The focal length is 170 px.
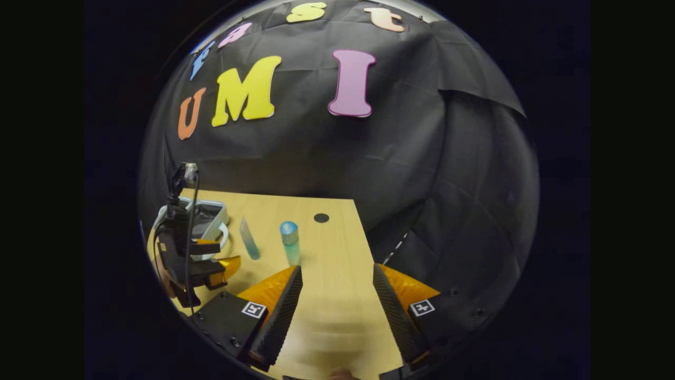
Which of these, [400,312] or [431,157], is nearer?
[400,312]

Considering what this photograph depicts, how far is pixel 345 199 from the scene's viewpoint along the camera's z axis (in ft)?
2.634

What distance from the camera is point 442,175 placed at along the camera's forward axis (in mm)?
704

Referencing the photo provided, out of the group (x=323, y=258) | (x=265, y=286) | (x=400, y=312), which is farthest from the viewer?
(x=323, y=258)

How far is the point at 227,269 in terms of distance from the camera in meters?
0.243

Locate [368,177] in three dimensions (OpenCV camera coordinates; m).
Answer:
(0.150, -0.145, 0.752)

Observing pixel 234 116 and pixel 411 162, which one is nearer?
pixel 234 116

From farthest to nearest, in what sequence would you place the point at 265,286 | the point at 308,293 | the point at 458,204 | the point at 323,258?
the point at 458,204 → the point at 323,258 → the point at 308,293 → the point at 265,286

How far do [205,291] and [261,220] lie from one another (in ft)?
1.194

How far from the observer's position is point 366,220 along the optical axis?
0.889m

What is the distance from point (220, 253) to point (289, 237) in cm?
28.8

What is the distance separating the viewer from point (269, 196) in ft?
2.486

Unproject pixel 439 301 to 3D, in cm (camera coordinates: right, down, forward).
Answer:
(5.6, 5.7, 6.6)

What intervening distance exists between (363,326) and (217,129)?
3.111 feet

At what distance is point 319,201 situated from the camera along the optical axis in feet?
2.492

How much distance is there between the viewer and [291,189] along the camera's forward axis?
29.79 inches

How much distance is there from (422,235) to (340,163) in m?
0.611

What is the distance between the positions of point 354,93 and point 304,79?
204mm

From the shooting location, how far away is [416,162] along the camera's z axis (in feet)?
2.387

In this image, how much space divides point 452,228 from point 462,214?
0.309 ft

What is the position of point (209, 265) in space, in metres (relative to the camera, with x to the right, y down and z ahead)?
(-0.210, 0.112, 0.217)

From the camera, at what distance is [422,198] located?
843 mm

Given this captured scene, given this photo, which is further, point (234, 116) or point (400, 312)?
point (234, 116)
